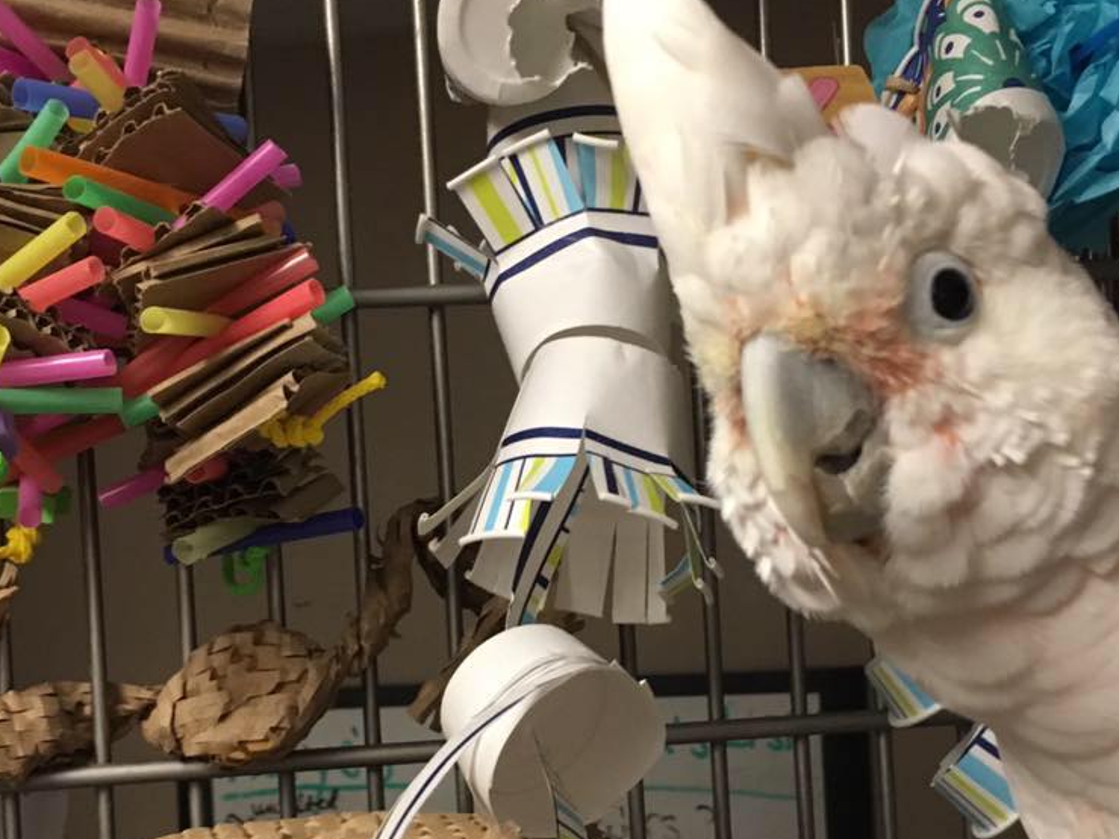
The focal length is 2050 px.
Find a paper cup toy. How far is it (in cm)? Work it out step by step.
Position in the image: (579, 391)
Endpoints: (565, 137), (592, 614)
Apparent span = √((592 - 565)² + (614 - 137)²) = 478 px
Physical span ≈ 13.7 cm
Depth = focal length · physical span / apparent span = 2050 · 13.7 / 478 = 58.8 cm
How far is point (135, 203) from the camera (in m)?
0.608
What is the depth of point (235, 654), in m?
0.639
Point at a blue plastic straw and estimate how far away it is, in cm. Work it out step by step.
Position in the image: (292, 532)
Endpoints: (165, 559), (365, 517)
Apparent span = √((365 - 165)² + (559 - 517)²) = 204 px
Physical span ≈ 6.4 cm
Depth = focal length · physical span / apparent span = 2050 · 6.4 / 204 = 64.3 cm
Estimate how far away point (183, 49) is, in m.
0.632
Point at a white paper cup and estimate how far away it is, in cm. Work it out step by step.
Position in the image: (551, 727)
Endpoints: (448, 688), (653, 765)
Apparent span = √((653 - 448)² + (765 - 688)²) = 219 px
Physical span ≈ 5.8 cm
Depth = focal length · physical span / apparent span = 2050 · 5.8 / 219 = 54.3 cm
